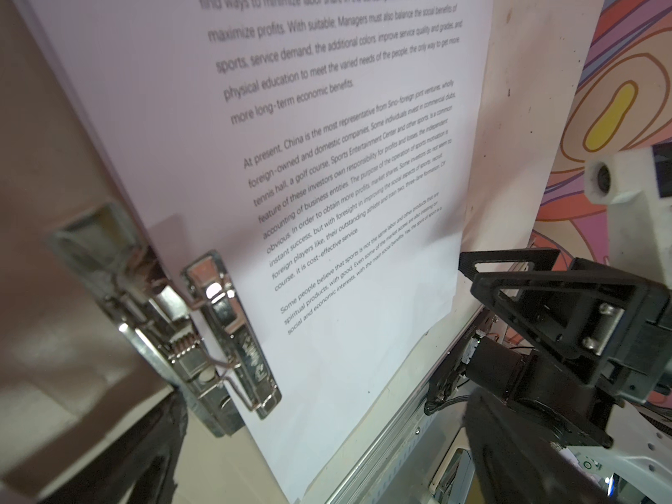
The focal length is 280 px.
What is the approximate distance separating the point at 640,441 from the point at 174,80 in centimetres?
48.3

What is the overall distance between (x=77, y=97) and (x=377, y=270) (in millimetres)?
148

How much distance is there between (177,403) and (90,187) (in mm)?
66

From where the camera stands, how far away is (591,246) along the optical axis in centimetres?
53.7

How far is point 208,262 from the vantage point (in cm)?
9.4

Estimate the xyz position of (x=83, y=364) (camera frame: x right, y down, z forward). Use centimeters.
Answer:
(-7.3, 3.0, 7.8)

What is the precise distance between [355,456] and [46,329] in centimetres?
25.8

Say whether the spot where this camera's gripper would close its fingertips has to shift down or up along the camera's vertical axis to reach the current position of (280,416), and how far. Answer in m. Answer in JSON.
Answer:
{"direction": "down", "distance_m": 0.033}

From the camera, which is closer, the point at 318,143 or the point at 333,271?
the point at 318,143

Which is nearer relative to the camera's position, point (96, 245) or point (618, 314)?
point (96, 245)

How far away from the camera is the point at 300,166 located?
11.0 cm

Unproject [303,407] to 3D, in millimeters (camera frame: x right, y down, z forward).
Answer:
(-20, 85, 165)

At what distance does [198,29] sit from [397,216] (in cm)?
12.9

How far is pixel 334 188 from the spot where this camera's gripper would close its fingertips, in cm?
8.3

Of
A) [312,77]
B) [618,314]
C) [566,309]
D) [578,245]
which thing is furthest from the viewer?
[578,245]

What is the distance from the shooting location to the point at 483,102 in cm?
20.9

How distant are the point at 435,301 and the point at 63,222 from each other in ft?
0.86

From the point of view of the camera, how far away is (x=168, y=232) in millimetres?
82

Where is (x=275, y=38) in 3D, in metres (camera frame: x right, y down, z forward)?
(-0.019, -0.062, 0.086)

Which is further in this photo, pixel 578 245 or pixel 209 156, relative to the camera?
pixel 578 245

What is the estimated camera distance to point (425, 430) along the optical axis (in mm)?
411

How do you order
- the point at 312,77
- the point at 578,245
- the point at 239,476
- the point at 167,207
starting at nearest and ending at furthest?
the point at 167,207, the point at 312,77, the point at 239,476, the point at 578,245

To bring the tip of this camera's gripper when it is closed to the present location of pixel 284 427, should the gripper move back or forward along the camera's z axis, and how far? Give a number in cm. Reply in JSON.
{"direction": "forward", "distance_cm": 6.4}

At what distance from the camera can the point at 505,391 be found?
36.7 centimetres

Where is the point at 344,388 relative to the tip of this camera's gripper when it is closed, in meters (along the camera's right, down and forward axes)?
(0.011, 0.037, 0.099)

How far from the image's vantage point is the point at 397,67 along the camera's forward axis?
0.13 metres

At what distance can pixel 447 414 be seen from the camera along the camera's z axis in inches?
20.18
